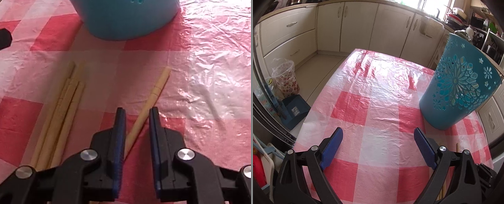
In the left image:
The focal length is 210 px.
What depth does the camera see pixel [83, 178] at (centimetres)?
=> It's 7.2 cm away.
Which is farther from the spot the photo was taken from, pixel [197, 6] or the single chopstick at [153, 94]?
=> pixel [197, 6]
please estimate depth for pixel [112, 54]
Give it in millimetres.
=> I'd estimate 171 mm.
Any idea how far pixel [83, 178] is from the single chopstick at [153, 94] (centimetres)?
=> It comes to 8.5 cm.
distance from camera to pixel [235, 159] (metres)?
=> Roughly 0.104 m.
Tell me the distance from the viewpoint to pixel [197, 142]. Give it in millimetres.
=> Looks like 117 mm.
